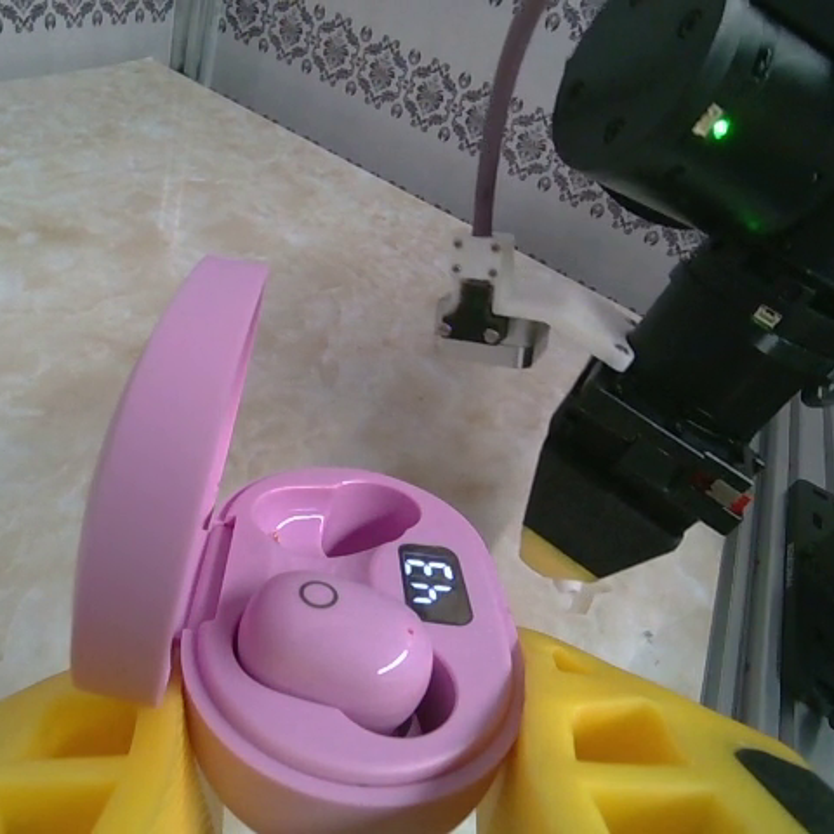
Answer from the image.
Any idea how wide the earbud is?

1.3 cm

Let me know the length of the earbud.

2.1 cm

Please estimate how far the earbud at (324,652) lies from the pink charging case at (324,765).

1.0 cm

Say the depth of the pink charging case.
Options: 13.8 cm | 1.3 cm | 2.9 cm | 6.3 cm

6.3 cm

